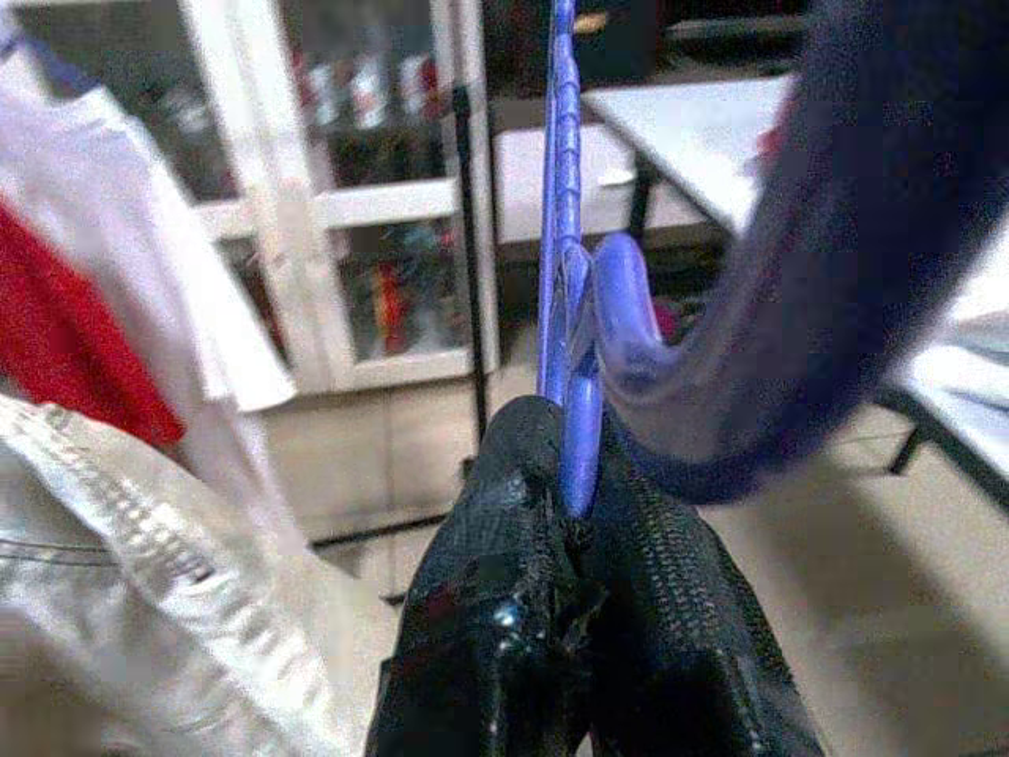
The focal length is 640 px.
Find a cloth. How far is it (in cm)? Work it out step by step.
Position in the image: (65, 350)
Edges: (24, 390), (104, 306)
Size in the image = √((104 - 24)² + (390 - 306)²) = 116 px
True size ≈ 10.6 cm
Depth = focal length · true size / size in the image = 640 · 10.6 / 116 = 58.5 cm
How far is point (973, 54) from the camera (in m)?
0.05
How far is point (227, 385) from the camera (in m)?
0.61
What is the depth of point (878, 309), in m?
0.05
